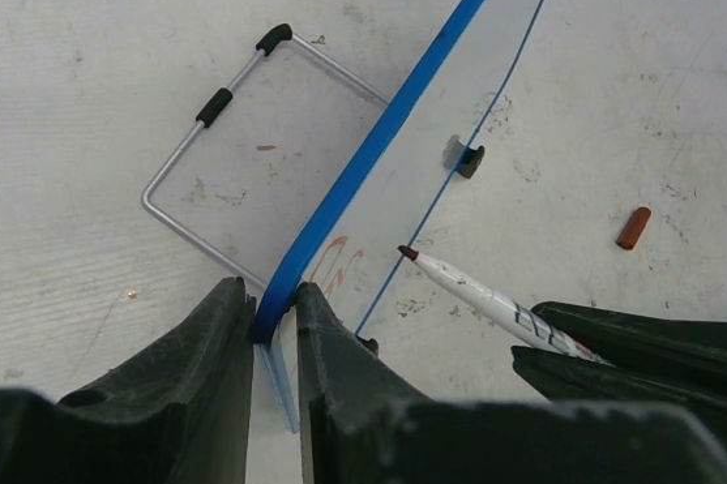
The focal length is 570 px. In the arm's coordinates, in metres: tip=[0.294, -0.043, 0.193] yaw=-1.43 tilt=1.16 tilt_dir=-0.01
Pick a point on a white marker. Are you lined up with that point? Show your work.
White marker: pixel (491, 303)
Spot straight below the gripper: (271, 293)
Gap right in the image ≈ 0.083 m
Gap up in the image ≈ 0.003 m
Image right, in the arm's axes = (cos(yaw), sin(yaw)) = (cos(-1.43), sin(-1.43)) = (0.140, -0.990)
Image up, in the arm's axes = (-sin(yaw), cos(yaw)) = (0.990, 0.140)
Move = gap right * image right + gap up * image up = 0.083 * (0.140, -0.990) + 0.003 * (0.990, 0.140) = (0.015, -0.082) m
Goal = tip + move = (0.294, -0.043) + (0.015, -0.082) = (0.309, -0.125) m
Length of the move = sqrt(0.015^2 + (-0.082)^2) = 0.083 m
Lined up (within 0.02 m)? 0.083 >= 0.02, so no
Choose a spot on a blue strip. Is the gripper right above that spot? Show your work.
Blue strip: pixel (319, 227)
Spot straight below the gripper: (271, 293)
Gap right in the image ≈ 0.005 m
Gap up in the image ≈ 0.013 m
Image right, in the arm's axes = (cos(yaw), sin(yaw)) = (cos(-1.43), sin(-1.43)) = (0.140, -0.990)
Image up, in the arm's axes = (-sin(yaw), cos(yaw)) = (0.990, 0.140)
Move = gap right * image right + gap up * image up = 0.005 * (0.140, -0.990) + 0.013 * (0.990, 0.140) = (0.014, -0.003) m
Goal = tip + move = (0.294, -0.043) + (0.014, -0.003) = (0.308, -0.046) m
Length of the move = sqrt(0.014^2 + (-0.003)^2) = 0.014 m
Lined up (within 0.02 m)? 0.014 < 0.02, so yes
